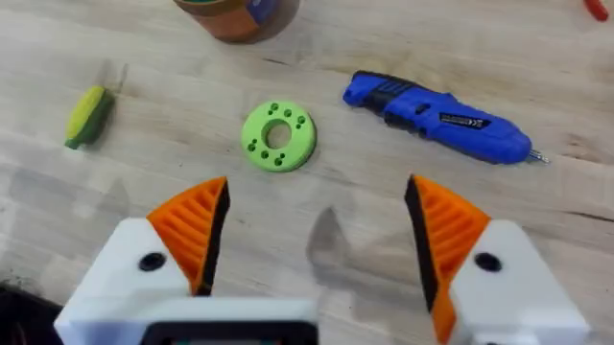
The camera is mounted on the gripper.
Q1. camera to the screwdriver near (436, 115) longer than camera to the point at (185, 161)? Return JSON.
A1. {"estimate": false}

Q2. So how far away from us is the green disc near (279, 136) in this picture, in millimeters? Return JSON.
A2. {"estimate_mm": 441}

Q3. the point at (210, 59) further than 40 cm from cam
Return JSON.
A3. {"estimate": true}

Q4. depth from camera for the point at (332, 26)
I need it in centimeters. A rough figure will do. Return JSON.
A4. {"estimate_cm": 46}

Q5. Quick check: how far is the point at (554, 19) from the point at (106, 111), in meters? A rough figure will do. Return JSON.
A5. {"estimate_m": 0.59}

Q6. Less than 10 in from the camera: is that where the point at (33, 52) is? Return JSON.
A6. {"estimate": false}

